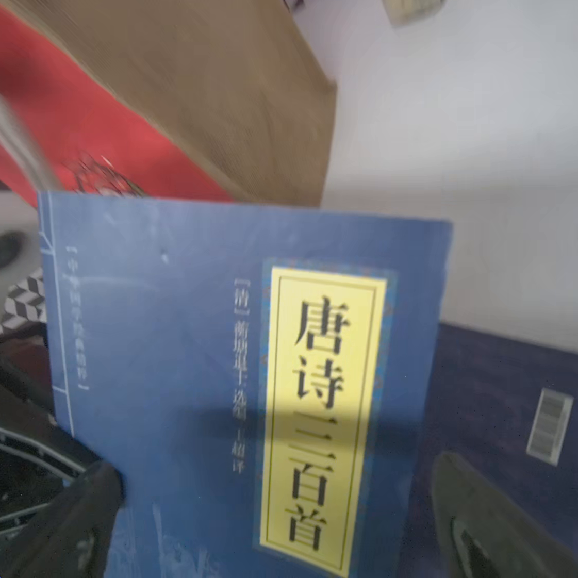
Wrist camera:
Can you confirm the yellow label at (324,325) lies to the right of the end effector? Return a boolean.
True
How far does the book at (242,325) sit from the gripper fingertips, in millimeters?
The book at (242,325) is 42 millimeters away.
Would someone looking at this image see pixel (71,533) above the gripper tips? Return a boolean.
False.
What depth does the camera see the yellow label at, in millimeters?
Close to 78 millimeters.
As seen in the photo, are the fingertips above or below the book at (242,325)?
The fingertips appear below the book at (242,325) in the photo.
